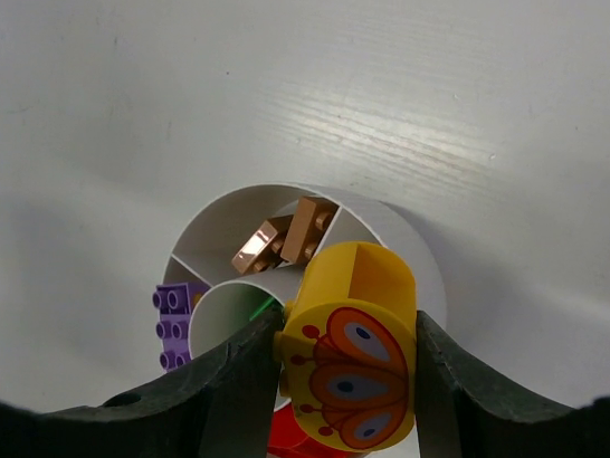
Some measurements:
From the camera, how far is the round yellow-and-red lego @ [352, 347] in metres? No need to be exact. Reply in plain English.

Depth: 0.13 m.

